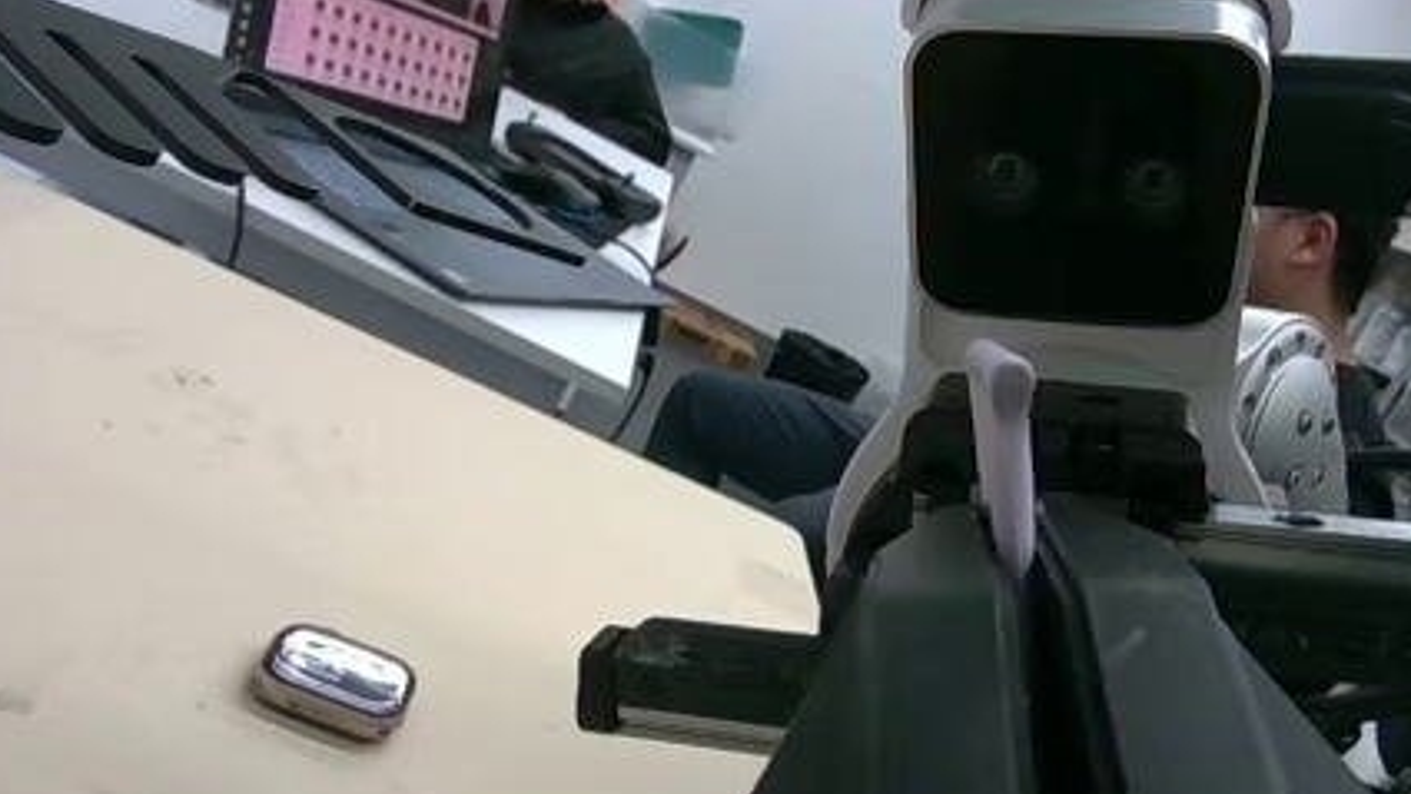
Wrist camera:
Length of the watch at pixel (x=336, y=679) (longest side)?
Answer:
approx. 1.6 inches
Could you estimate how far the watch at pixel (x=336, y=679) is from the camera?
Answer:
approx. 14.0 inches
